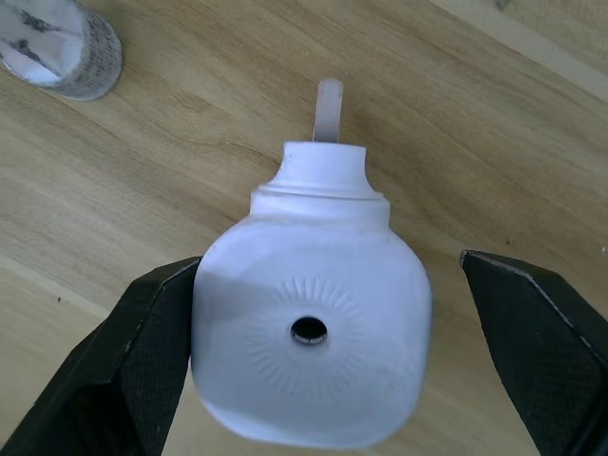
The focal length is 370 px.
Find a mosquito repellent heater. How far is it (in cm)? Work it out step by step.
Position in the image: (310, 355)
Edge pixels: (204, 258), (423, 268)
Size in the image = sqrt((423 - 204)^2 + (268 - 258)^2) = 219 px
True size: about 5.0 cm
Depth = focal length * true size / size in the image = 370 * 5.0 / 219 = 8.4 cm
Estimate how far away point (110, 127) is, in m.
0.11
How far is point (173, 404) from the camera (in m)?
0.08
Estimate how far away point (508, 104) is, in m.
0.11
